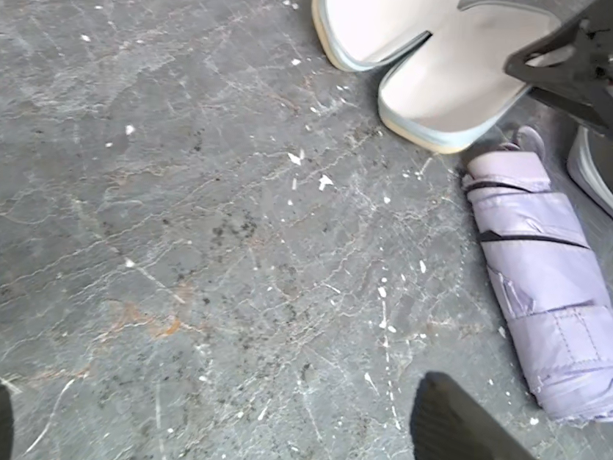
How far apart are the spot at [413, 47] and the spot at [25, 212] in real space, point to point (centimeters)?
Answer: Approx. 31.5 centimeters.
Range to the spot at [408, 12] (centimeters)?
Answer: Approx. 40.8 centimeters.
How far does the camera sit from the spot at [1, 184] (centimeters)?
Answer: Approx. 24.8 centimeters.
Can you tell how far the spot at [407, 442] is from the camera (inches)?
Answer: Approx. 12.3 inches.
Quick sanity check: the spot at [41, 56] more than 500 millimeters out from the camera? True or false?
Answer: False.
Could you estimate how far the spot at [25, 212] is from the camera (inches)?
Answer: Approx. 9.9 inches.
